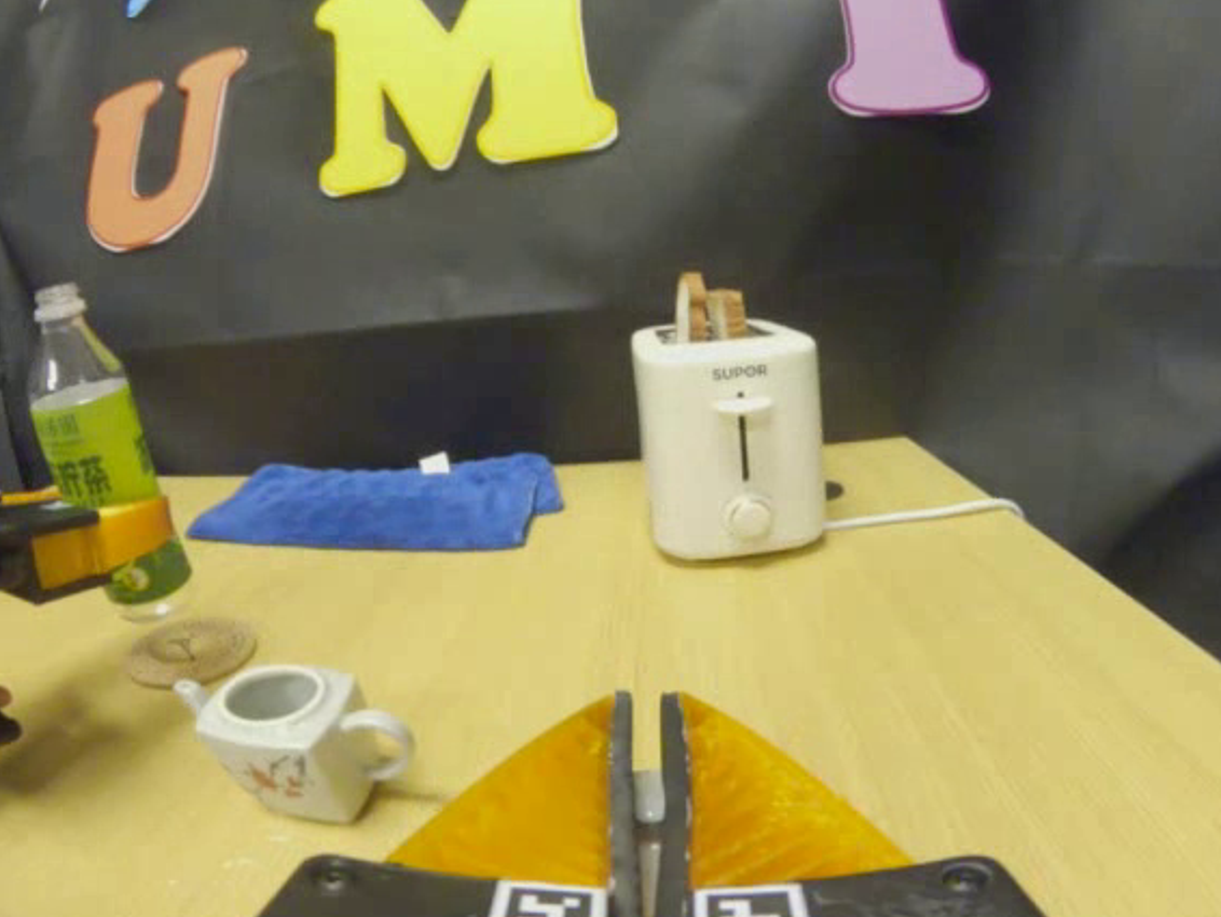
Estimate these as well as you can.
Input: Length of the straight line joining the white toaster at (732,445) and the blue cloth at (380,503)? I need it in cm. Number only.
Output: 34.4
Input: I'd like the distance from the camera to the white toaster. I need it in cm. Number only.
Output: 44.3
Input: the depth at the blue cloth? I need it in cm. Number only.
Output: 59.0
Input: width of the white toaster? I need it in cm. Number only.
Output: 12.0
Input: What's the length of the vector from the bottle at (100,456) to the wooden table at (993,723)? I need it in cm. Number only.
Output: 43.6
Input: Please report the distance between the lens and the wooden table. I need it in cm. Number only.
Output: 24.5
